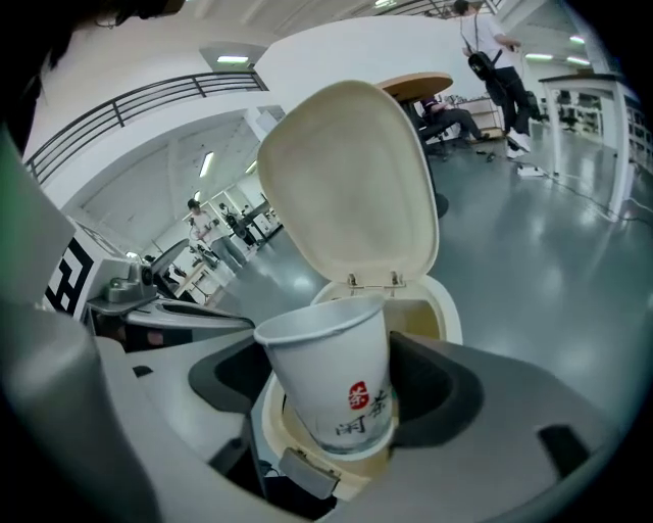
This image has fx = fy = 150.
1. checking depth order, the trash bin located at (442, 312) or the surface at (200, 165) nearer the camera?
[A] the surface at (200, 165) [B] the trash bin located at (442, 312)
[B]
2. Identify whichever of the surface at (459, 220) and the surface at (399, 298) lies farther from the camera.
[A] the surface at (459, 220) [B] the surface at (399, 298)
[A]
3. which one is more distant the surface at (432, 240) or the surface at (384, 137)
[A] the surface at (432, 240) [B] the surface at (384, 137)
[A]
